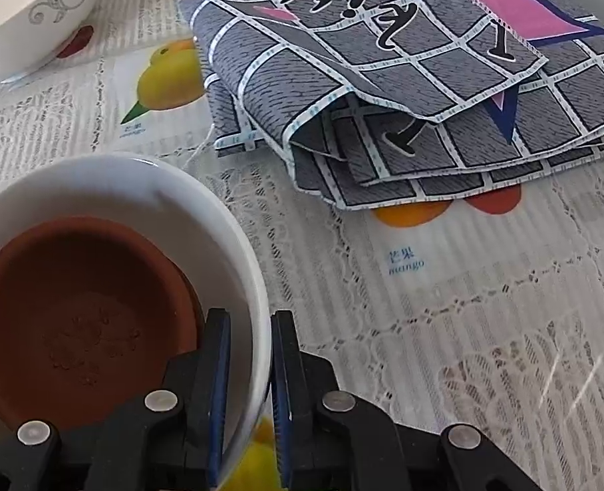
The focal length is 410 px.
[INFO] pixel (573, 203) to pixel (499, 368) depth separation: 0.03m.
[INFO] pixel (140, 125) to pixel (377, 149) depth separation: 0.05m.
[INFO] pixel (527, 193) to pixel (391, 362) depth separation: 0.03m.
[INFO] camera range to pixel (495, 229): 0.18m.
